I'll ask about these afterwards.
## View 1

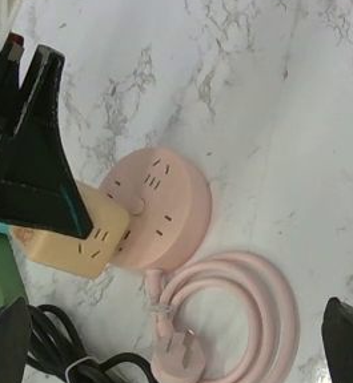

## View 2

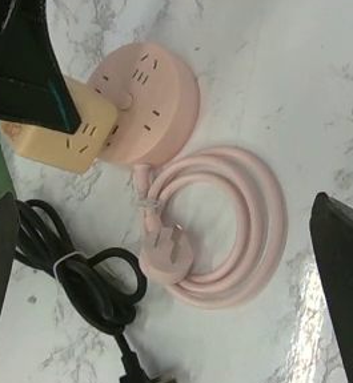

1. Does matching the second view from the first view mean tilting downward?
yes
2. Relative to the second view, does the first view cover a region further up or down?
up
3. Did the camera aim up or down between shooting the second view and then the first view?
up
